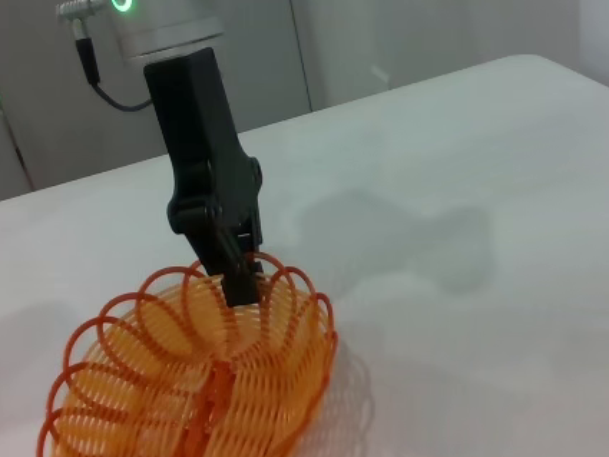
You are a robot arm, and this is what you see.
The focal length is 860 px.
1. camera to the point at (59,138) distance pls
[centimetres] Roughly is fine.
204 centimetres
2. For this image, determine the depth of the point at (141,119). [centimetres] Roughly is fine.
207 centimetres
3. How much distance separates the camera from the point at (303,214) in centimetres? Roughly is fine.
66 centimetres
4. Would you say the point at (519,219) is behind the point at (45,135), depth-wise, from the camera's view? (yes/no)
No
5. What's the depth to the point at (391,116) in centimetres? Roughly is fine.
80 centimetres
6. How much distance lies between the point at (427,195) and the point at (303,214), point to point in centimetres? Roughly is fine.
10 centimetres
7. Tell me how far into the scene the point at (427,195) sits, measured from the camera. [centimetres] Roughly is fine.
66 centimetres
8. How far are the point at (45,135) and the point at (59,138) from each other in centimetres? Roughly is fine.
3 centimetres
